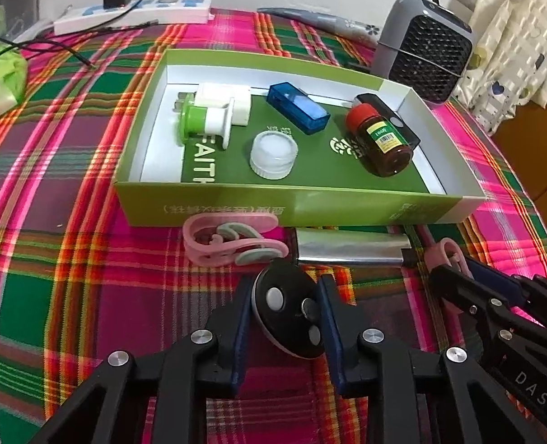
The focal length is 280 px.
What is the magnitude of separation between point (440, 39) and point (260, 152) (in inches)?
9.79

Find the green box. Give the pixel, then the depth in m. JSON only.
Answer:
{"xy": [285, 205], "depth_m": 0.135}

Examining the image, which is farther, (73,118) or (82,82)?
(82,82)

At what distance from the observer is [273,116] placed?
20.7 centimetres

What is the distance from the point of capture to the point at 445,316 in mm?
143

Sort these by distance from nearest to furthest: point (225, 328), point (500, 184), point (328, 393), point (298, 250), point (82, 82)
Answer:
point (225, 328) < point (328, 393) < point (298, 250) < point (82, 82) < point (500, 184)

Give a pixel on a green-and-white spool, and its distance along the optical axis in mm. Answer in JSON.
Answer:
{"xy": [204, 120], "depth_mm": 155}

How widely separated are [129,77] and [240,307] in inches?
9.08

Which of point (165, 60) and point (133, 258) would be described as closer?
point (133, 258)

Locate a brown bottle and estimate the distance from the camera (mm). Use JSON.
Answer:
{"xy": [378, 140], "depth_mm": 179}

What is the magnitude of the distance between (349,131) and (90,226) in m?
0.20

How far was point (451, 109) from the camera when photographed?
0.34 meters

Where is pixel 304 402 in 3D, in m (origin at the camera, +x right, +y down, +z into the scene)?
(0.013, 0.081, 0.105)

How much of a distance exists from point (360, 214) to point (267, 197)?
0.190 ft

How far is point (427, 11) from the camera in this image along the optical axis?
0.19 metres

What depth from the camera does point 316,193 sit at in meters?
0.13

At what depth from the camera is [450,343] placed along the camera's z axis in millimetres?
133

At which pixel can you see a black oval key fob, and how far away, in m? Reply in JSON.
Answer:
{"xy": [289, 318], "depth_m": 0.104}

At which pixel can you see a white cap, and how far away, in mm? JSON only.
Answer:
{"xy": [274, 148], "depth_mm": 159}

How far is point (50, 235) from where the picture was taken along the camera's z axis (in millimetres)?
118

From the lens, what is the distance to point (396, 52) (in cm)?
23.6

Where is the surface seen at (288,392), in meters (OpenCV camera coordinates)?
(0.006, 0.076, 0.107)

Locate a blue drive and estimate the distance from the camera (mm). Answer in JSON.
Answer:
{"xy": [297, 108], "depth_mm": 196}
